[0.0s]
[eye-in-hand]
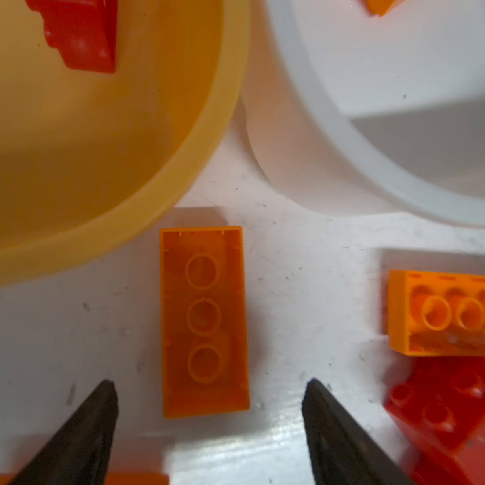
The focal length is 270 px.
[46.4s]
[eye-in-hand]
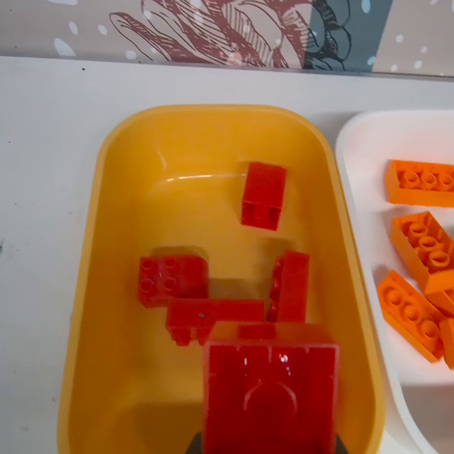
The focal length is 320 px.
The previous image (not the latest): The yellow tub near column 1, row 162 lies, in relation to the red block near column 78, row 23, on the left side of it in the image.
